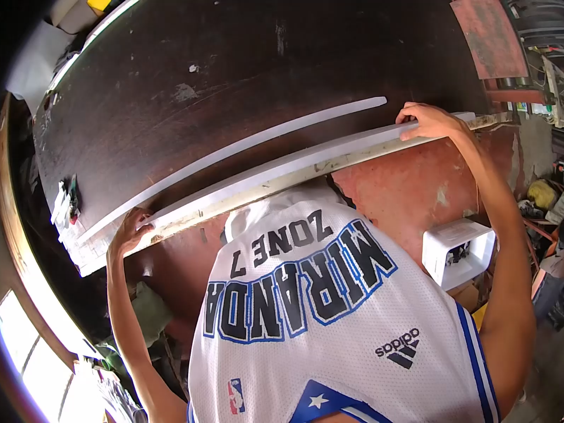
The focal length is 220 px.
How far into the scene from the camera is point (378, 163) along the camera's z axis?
1.24 meters

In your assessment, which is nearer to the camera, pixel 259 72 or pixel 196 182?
pixel 259 72

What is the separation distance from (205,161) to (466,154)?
0.54 meters

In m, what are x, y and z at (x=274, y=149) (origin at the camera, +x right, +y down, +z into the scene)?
(-0.019, -0.136, 0.466)

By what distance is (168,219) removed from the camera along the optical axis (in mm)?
504

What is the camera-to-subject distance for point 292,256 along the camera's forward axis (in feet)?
0.99

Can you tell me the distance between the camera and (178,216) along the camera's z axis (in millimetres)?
502

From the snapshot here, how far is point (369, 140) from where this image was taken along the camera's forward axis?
422 millimetres

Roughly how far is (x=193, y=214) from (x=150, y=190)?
0.442ft

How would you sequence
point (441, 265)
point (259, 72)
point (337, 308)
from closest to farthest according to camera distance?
1. point (337, 308)
2. point (259, 72)
3. point (441, 265)

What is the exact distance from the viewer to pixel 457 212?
1.41 meters

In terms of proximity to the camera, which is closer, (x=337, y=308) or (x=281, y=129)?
(x=337, y=308)

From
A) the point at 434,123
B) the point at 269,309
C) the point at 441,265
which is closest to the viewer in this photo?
the point at 269,309

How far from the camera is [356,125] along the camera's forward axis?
17.65 inches

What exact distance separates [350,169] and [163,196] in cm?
110.9

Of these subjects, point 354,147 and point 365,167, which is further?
point 365,167

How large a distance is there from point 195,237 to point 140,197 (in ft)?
3.20

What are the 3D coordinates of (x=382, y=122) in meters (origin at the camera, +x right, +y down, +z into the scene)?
(0.232, -0.214, 0.442)

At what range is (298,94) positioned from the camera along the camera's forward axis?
426 mm

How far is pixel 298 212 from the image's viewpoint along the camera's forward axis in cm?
36.7

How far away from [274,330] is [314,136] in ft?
1.29

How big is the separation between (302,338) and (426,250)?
165.6 centimetres

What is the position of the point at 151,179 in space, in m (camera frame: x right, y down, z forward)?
(-0.334, -0.078, 0.473)
